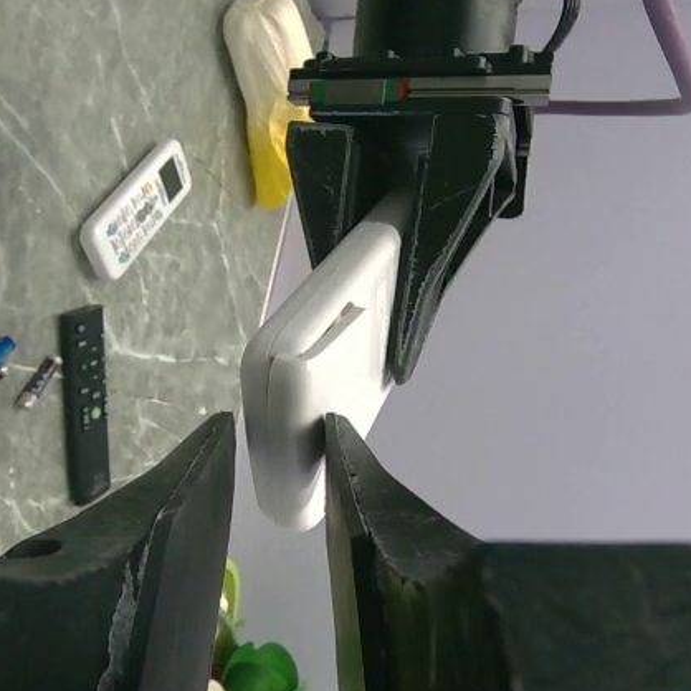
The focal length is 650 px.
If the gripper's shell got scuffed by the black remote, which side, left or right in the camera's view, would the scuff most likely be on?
left
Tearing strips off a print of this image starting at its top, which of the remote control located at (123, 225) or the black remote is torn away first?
the remote control
